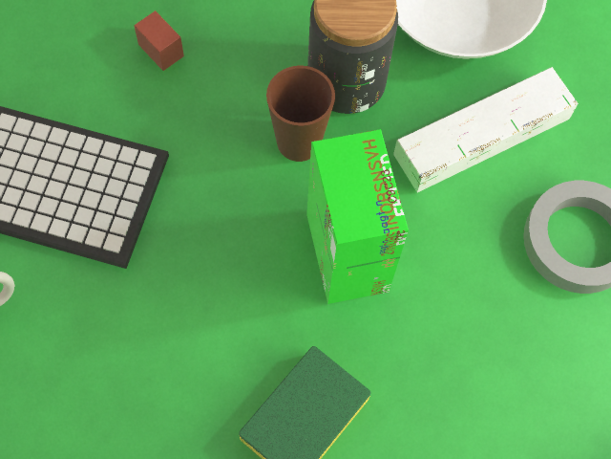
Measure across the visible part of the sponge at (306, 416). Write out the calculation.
Real span ≈ 7.1 cm
Endpoints: (275, 390), (335, 440)
Span in the image = √((335 - 275)² + (440 - 390)²) = 78 px
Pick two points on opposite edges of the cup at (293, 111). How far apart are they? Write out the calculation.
Real span ≈ 6.3 cm
Endpoints: (267, 103), (327, 122)
Span in the image = √((327 - 267)² + (122 - 103)²) = 63 px
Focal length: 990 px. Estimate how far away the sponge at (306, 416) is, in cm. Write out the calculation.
Depth = focal length · real span / span in the image = 990 · 7.1 / 78 = 90.1 cm
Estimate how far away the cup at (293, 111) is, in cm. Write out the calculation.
Depth = focal length · real span / span in the image = 990 · 6.3 / 63 = 99.0 cm
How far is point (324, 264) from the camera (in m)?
0.941
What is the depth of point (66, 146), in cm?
101.7
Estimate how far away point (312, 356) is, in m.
0.927
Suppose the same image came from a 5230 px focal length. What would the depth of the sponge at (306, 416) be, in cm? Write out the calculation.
Depth = focal length · real span / span in the image = 5230 · 7.1 / 78 = 476.1 cm
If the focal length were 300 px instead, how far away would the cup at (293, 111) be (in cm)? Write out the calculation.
Depth = focal length · real span / span in the image = 300 · 6.3 / 63 = 30.0 cm
